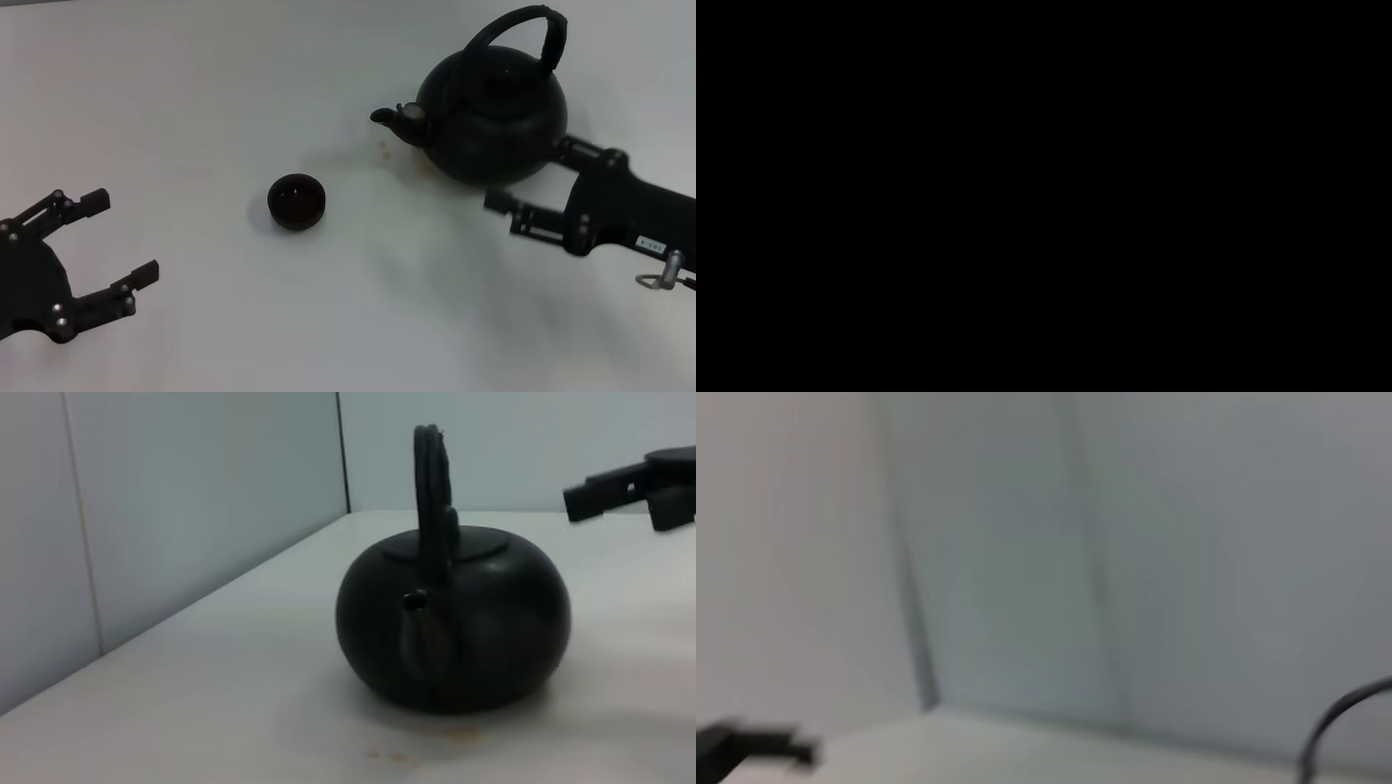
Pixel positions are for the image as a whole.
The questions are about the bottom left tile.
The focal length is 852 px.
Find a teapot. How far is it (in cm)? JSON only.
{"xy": [455, 619], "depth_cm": 43.9}
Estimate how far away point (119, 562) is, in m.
0.666
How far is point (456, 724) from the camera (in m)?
0.465
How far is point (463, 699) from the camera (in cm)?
44.7
